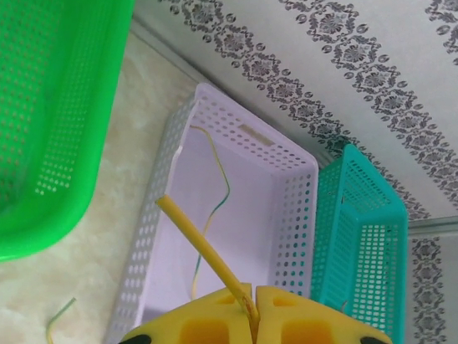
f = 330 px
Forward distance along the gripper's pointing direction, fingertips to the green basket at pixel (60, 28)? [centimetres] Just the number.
34.9
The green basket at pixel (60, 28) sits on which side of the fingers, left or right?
left
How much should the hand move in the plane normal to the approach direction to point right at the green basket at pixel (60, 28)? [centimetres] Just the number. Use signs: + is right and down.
[-22.8, -6.6]
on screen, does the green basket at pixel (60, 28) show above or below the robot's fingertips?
above
